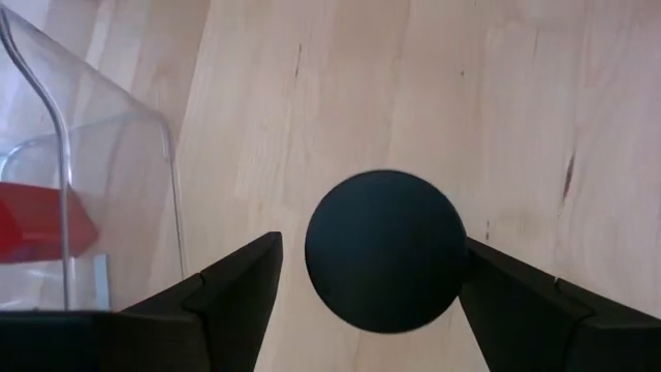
**Question:** Distance between end-effector fingertips and the black round disc located at column 386, row 254?
**Answer:** 1.7 centimetres

**Question:** How much do the fingers need to go left or right to get in line with the red block located at column 31, row 244?
**Answer:** left by 18.2 centimetres

**Question:** How far to go forward till I'm level with the red block located at column 31, row 244?
**Answer:** 6.9 centimetres

